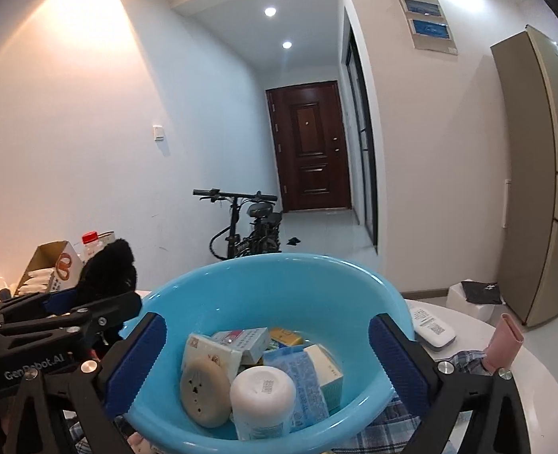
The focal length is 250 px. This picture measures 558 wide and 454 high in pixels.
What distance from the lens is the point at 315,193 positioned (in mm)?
3985

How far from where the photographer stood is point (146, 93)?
1.102m

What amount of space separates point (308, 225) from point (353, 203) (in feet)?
2.993

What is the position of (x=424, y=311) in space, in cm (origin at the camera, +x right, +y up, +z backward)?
(23.8, -13.2, -32.9)

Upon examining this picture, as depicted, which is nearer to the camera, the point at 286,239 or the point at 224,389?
the point at 224,389

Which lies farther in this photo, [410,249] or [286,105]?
[286,105]

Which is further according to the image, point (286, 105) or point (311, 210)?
point (311, 210)

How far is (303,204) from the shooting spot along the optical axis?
408.1cm

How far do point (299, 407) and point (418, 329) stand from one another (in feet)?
0.780

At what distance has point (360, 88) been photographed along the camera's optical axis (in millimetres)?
2011

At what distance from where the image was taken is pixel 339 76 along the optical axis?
3100 millimetres

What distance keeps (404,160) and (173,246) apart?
1445 millimetres

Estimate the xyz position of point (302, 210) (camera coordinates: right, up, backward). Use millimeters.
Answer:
(398, 285, -4141)

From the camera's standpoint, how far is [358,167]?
10.069 feet

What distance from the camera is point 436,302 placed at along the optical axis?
4.435 ft

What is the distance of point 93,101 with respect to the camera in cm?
75.6

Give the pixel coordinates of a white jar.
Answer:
(264, 389)

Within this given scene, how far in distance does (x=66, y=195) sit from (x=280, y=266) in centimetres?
90.9
